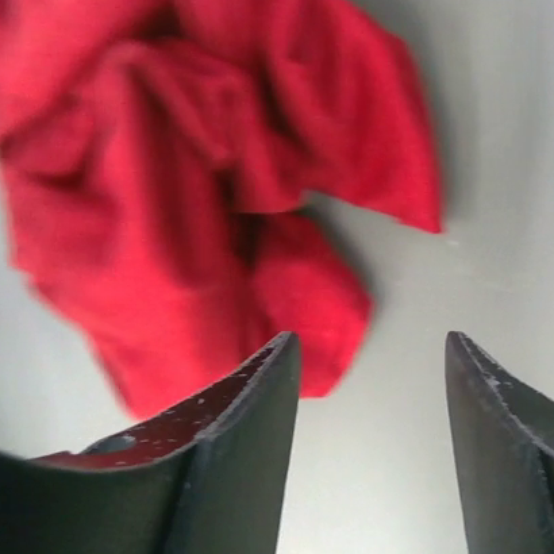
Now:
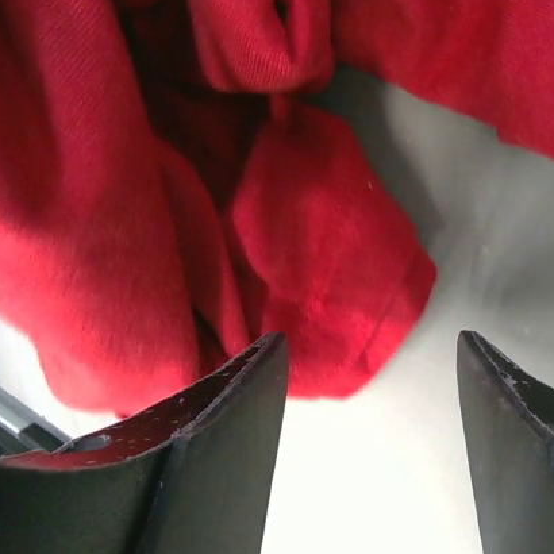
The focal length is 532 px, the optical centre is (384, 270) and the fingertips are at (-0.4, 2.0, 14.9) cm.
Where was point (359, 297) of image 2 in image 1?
[329, 322]
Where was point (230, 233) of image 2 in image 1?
[252, 292]
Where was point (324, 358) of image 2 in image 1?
[310, 367]
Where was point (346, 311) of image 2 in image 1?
[322, 332]
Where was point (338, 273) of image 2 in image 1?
[316, 309]
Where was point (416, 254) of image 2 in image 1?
[360, 294]
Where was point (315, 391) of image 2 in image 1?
[304, 392]
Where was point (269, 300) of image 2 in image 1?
[274, 331]
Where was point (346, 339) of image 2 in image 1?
[323, 351]
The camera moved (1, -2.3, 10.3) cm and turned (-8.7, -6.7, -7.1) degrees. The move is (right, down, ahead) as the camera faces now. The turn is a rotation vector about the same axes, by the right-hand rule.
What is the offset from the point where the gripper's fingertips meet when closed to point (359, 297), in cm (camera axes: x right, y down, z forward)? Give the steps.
Match in image 1: (329, 322)
Lens distortion: small
With the camera's turn undone = (329, 322) rotated by (8.7, 6.7, 7.1) degrees = (390, 238)
Disparity in y = 238 - 297 = -59 px
Pixels from centre = 238 - 270 = -32 px
Depth = (focal length * move down - pixels from centre * move ahead) / disparity = (532 * (-2.3) - (-32) * 10.3) / (-59) = (-1223.6 - (-329.6)) / (-59) = -894 / (-59) = 15.2 cm
Right of the camera = (x - centre x) * depth / focal length = (359 - 384) * 15.2 / 532 = -0.7 cm
Down from the camera = (y - centre y) * depth / focal length = (297 - 270) * 15.2 / 532 = 0.8 cm
From the fingertips = (right, down, depth) - fingertips = (-0.7, 0.8, 15.2) - (-0.4, 2.0, 14.9) = (-0.3, -1.2, 0.3) cm
Would the fingertips close on that exact spot? maybe
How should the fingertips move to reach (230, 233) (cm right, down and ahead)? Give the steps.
Match in image 1: (252, 292)
Lens distortion: small
With the camera's turn undone = (252, 292) rotated by (8.7, 6.7, 7.1) degrees = (319, 199)
Disparity in x = 319 - 230 = 89 px
Pixels from centre = 319 - 384 = -65 px
Depth = (focal length * move right - pixels from centre * move ahead) / disparity = (532 * 1 - (-65) * 10.3) / 89 = (532 - (-669.5)) / 89 = 1201.5 / 89 = 13.5 cm
Right of the camera = (x - centre x) * depth / focal length = (230 - 384) * 13.5 / 532 = -3.9 cm
Down from the camera = (y - centre y) * depth / focal length = (233 - 270) * 13.5 / 532 = -0.9 cm
From the fingertips = (right, down, depth) - fingertips = (-3.9, -0.9, 13.5) - (-0.4, 2.0, 14.9) = (-3.5, -2.9, -1.4) cm
Would the fingertips close on that exact spot? no
